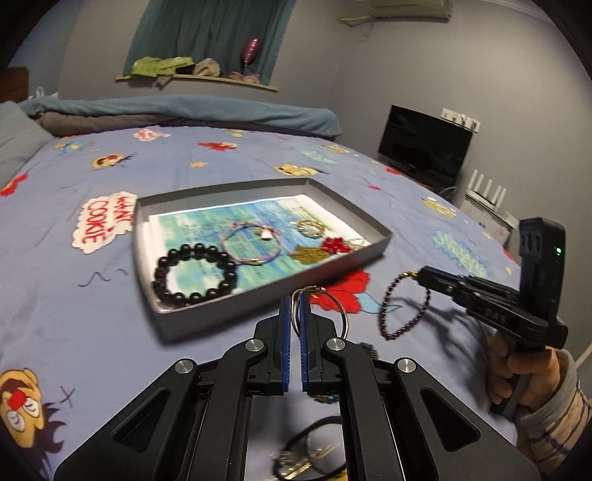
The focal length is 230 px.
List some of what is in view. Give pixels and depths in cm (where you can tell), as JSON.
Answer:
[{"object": "black bead bracelet", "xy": [195, 273]}, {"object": "pink cord bracelet", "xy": [251, 241]}, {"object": "grey tray", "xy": [374, 249], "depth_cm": 27.3}, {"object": "silver ring bangle", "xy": [343, 313]}, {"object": "black monitor", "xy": [425, 147], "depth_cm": 132.9}]

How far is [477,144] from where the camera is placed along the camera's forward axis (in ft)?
3.494

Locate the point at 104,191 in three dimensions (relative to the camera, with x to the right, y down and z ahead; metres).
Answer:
(-0.329, -0.091, 0.280)

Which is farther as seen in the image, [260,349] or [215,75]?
[215,75]

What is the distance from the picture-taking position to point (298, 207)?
1.215 feet

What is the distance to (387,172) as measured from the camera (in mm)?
836

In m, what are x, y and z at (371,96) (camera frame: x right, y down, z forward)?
(0.722, -1.424, 1.774)

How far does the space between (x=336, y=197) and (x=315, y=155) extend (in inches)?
18.50

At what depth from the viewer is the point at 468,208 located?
1118 millimetres

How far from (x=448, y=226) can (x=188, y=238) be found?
56.2cm

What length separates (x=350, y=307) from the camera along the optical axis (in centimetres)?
21.2

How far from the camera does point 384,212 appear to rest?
44.9 cm

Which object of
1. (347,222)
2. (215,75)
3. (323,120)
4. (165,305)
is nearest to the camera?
(165,305)

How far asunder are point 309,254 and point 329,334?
186 millimetres

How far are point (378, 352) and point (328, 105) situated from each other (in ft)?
8.906

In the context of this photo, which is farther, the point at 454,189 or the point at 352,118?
the point at 352,118

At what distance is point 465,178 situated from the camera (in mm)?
1176

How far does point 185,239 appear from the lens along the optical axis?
0.243 meters
